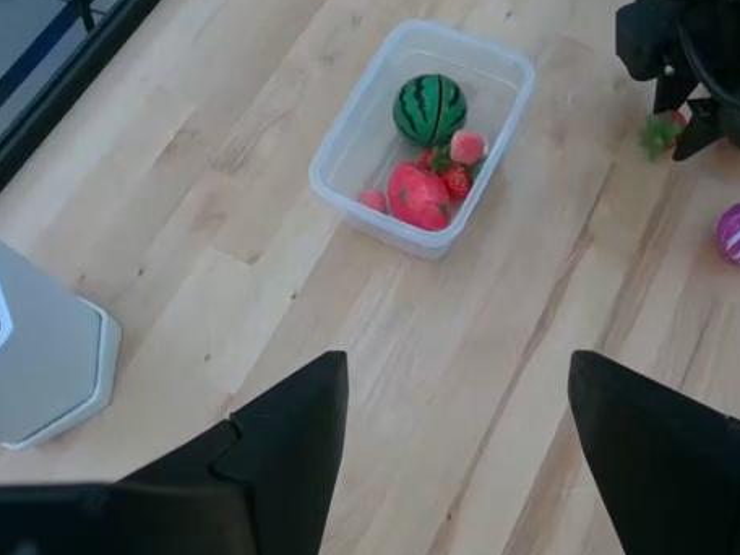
Input: Grasp planning: width of the green striped ball? A rough figure will do. Answer in a sentence.
Output: The breadth of the green striped ball is about 6 cm.
Input: Estimate depth: the green striped ball. A rough figure will do. Answer in a sentence.
Output: The camera sees the green striped ball at a depth of 42 cm.
